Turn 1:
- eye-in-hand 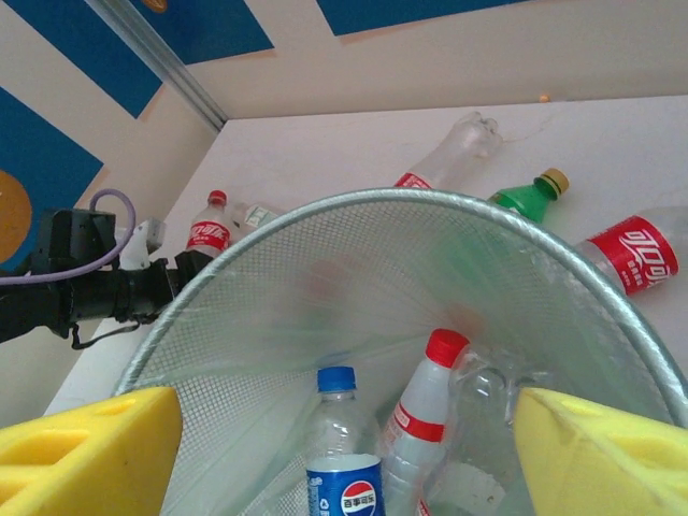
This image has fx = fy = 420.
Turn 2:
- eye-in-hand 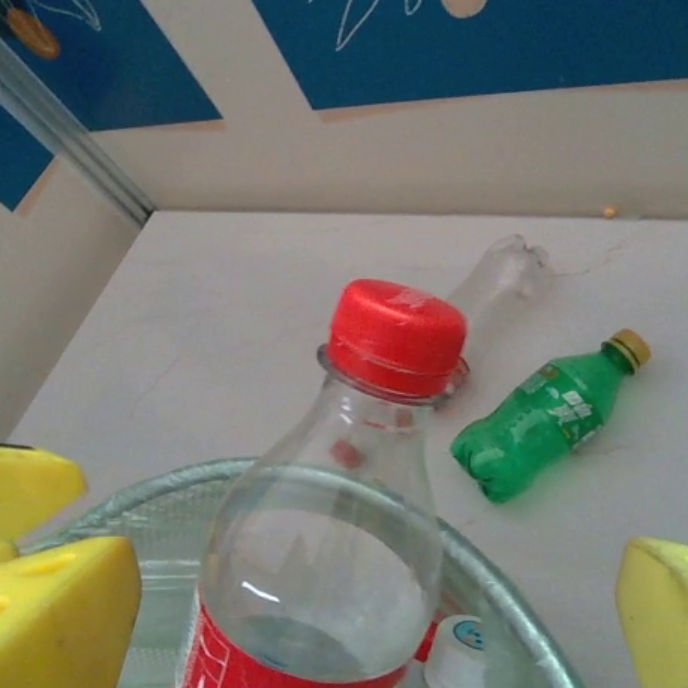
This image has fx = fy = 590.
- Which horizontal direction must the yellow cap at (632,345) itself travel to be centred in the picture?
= left
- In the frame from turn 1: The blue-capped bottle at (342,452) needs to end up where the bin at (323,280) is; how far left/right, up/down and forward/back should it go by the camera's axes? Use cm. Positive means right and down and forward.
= -1.3, -12.7, -3.1
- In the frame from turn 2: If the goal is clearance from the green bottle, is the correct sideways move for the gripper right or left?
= left
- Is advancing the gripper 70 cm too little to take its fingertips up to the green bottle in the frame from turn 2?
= nope
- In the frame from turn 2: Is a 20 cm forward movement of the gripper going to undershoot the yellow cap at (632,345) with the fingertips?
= yep
